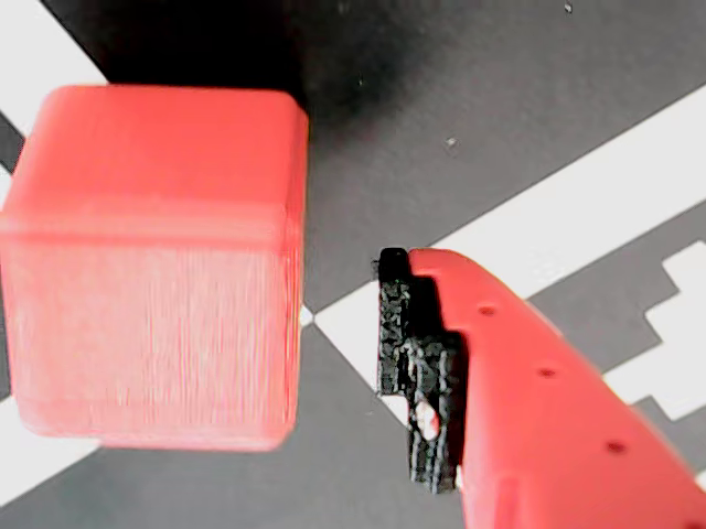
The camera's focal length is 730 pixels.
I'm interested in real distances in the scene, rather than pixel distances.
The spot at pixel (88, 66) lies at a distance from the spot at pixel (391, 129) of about 2.7 centimeters.
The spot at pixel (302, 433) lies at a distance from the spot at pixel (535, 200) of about 3.6 centimeters.
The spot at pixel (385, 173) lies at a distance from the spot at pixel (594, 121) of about 1.9 centimeters.
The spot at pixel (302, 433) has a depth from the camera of 7.9 centimeters.
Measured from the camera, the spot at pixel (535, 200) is 6.7 centimeters away.
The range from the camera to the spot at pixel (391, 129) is 6.4 centimeters.
